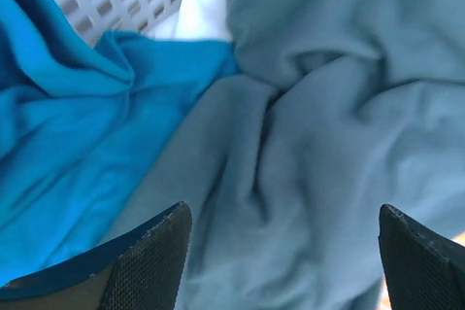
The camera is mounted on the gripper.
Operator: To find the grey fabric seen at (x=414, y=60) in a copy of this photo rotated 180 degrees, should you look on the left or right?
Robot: left
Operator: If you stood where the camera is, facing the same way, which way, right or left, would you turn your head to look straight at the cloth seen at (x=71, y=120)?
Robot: left
